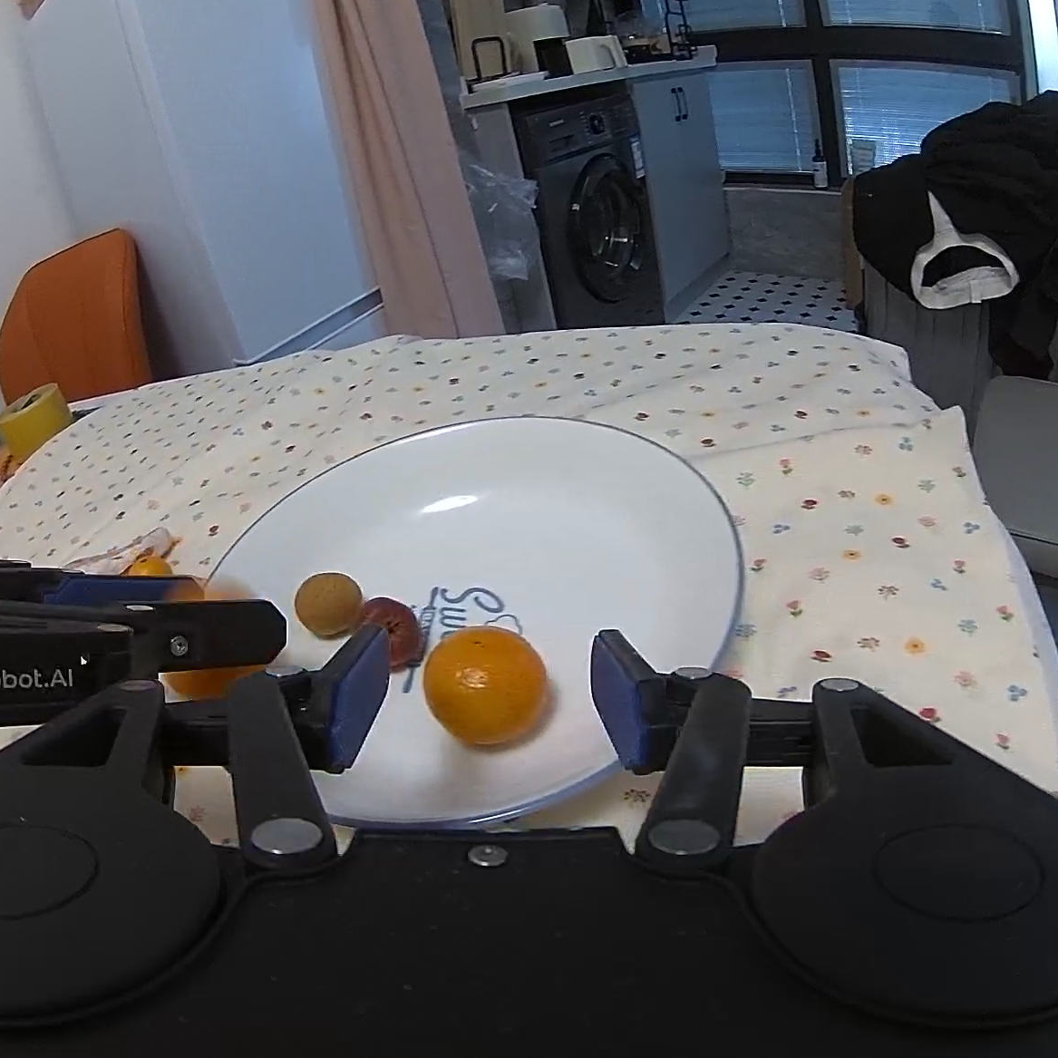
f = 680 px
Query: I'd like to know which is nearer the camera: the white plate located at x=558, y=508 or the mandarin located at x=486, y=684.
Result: The mandarin is closest.
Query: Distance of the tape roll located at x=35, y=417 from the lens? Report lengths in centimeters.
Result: It's roughly 55.0cm from the lens.
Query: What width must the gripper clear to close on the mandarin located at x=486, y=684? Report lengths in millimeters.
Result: I'd estimate 38mm.
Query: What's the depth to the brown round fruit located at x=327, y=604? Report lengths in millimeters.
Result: Depth: 256mm.
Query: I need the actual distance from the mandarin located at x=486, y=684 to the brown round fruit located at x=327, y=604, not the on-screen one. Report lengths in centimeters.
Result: Estimated: 8.8cm.
